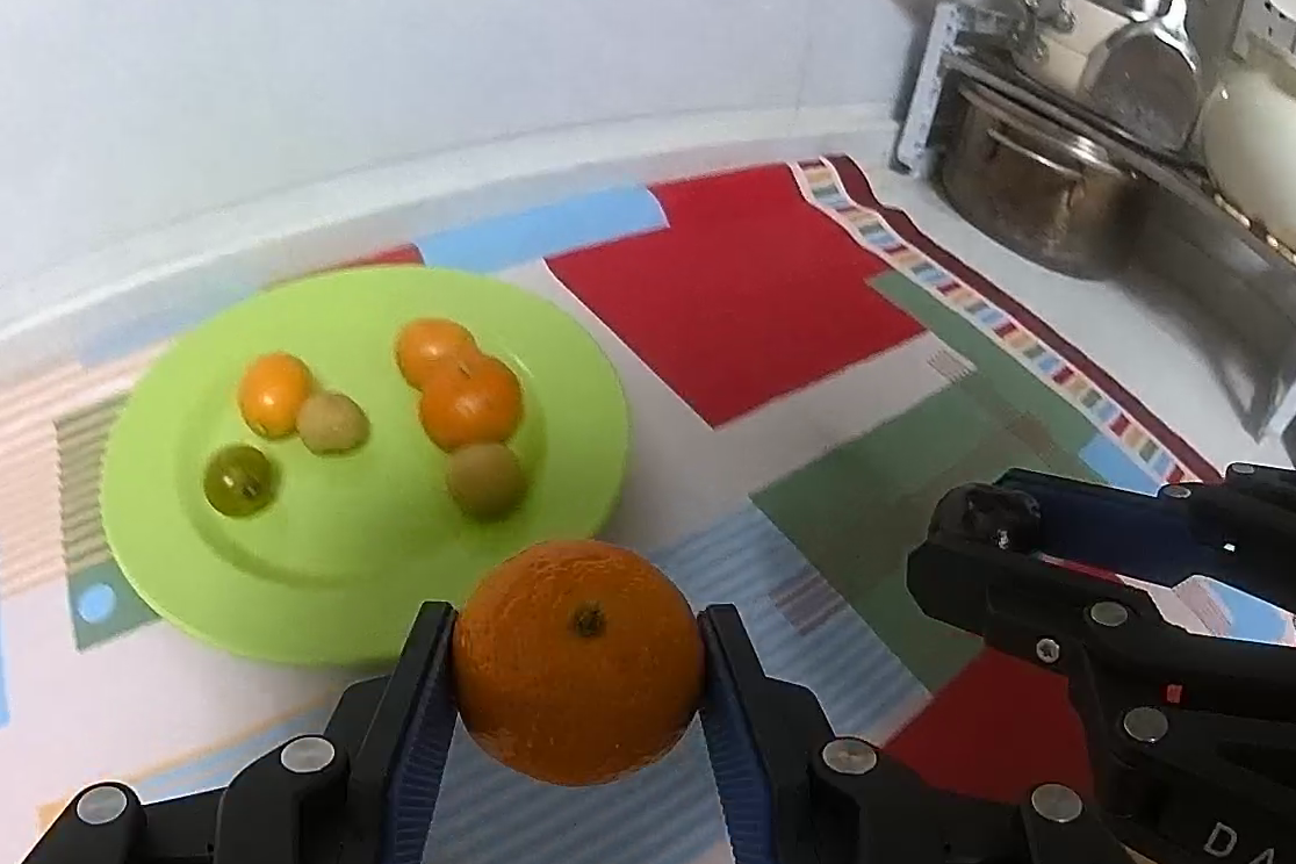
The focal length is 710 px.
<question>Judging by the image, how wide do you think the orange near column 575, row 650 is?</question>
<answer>Approximately 3.8 centimetres.</answer>
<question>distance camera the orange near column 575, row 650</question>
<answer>Approximately 9.6 centimetres.</answer>
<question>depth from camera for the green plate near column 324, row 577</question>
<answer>Approximately 23.7 centimetres.</answer>
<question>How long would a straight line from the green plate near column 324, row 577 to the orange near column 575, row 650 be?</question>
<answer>Approximately 16.8 centimetres.</answer>
